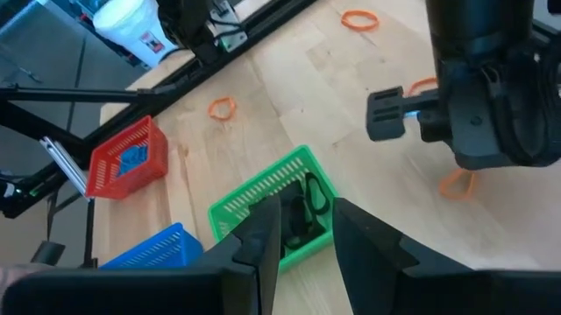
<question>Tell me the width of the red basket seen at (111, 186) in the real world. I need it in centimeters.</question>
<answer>16.3 centimetres</answer>
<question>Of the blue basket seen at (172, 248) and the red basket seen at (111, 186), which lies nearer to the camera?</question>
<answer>the blue basket</answer>
